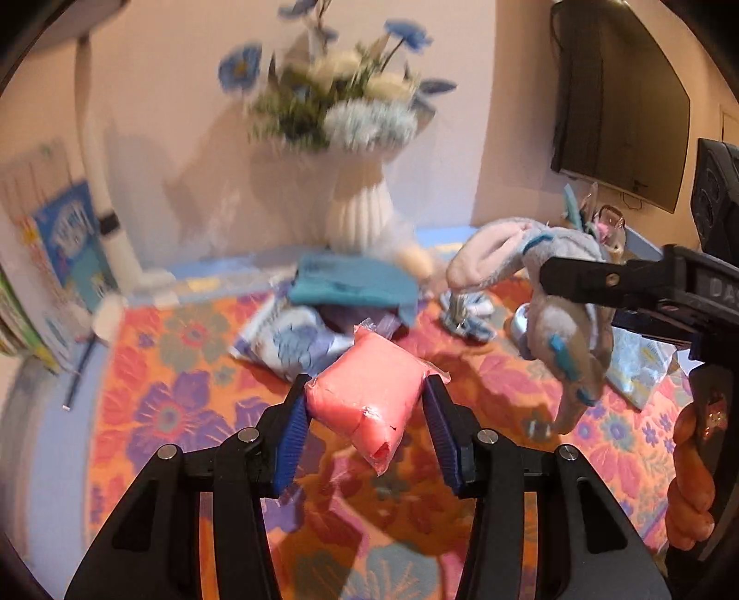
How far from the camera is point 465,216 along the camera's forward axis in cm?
50.8

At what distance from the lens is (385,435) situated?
0.093 metres

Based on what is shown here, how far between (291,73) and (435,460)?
42.6 centimetres

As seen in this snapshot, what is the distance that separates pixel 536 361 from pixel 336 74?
1.235ft

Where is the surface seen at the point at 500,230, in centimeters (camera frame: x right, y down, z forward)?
(7.0, -4.0, 13.2)

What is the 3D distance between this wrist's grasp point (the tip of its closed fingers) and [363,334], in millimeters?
23

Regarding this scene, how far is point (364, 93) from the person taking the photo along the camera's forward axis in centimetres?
24.5

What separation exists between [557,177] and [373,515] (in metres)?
0.703

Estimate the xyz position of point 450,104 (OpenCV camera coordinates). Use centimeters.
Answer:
(13.3, -32.5, 35.4)

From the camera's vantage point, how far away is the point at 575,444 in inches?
7.35

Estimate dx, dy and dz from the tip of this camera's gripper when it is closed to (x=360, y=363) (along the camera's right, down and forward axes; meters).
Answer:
(-0.002, -0.012, -0.013)

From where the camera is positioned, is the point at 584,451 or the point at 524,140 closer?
the point at 584,451

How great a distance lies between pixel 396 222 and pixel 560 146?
33.7 centimetres

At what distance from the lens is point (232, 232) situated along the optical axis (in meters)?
0.404

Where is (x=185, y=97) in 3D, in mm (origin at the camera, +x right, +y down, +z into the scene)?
(-246, -287, 246)

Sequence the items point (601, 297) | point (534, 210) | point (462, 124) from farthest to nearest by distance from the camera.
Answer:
point (534, 210)
point (462, 124)
point (601, 297)

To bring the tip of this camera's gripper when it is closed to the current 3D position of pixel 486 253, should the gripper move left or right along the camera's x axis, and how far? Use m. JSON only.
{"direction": "right", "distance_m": 0.057}

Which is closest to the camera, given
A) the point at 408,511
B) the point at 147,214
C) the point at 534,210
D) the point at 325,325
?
the point at 408,511

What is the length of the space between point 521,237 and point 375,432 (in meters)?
0.113

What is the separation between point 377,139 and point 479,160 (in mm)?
275

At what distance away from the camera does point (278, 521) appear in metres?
0.150

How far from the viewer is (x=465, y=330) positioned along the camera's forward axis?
0.936 feet

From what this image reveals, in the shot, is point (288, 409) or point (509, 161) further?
point (509, 161)

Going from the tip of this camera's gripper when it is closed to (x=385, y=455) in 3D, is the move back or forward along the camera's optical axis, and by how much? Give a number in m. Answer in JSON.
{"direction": "back", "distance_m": 0.037}

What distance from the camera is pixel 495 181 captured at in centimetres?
47.0

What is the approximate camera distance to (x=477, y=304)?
31.5 centimetres

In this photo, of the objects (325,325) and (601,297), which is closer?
(601,297)
